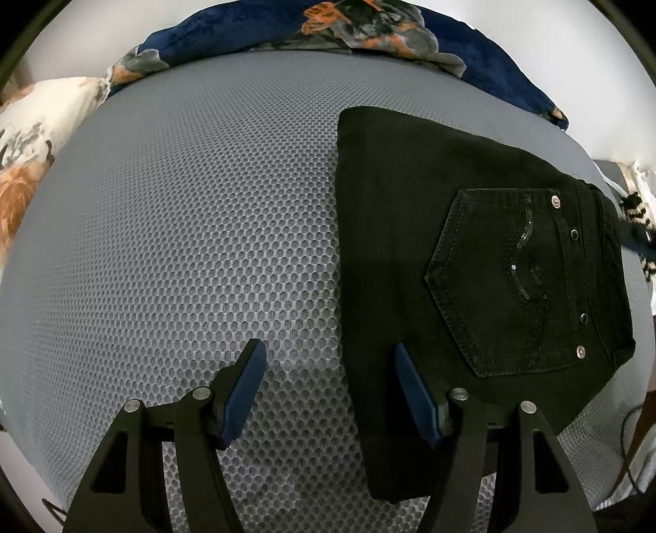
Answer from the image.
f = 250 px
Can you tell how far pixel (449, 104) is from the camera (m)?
About 0.252 m.

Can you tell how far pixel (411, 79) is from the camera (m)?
About 0.272 m.

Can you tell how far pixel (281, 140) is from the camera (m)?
About 0.189 m.

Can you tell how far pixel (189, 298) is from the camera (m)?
About 0.136 m.

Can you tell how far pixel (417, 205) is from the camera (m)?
About 0.156 m.

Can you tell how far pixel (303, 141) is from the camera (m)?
About 0.189 m.

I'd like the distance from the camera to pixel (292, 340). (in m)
About 0.131 m.

